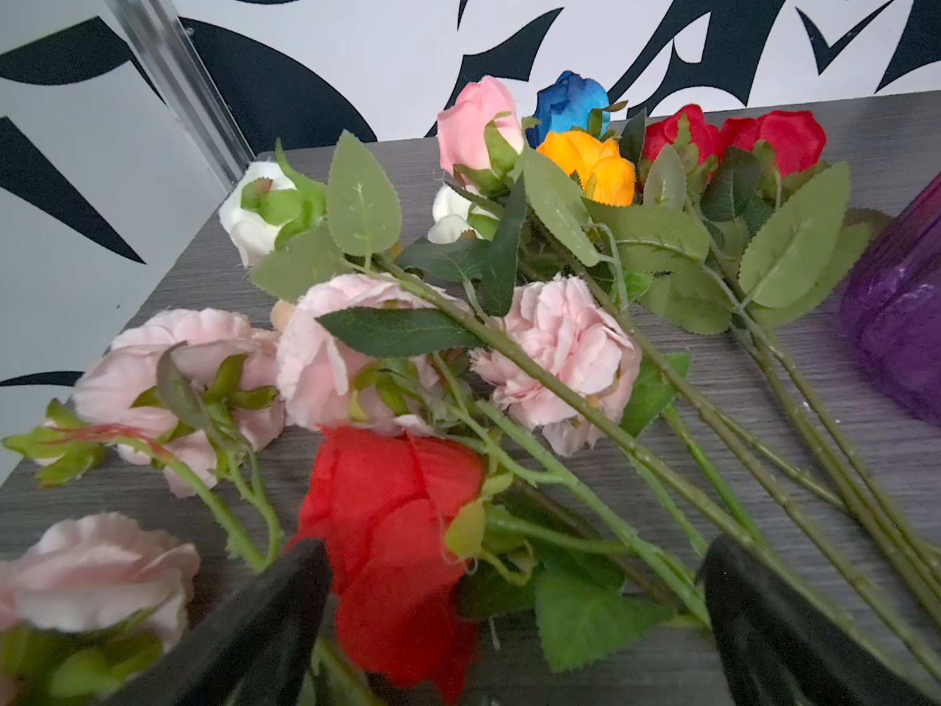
The red rose at (x=792, y=130) is located 27.7 centimeters from the end effector's fingertips.
For alignment with the pale pink bloom at (x=564, y=332), the direction of travel is right.
From where the picture was taken, the pale pink bloom at (x=564, y=332) is about 14.5 centimeters away.
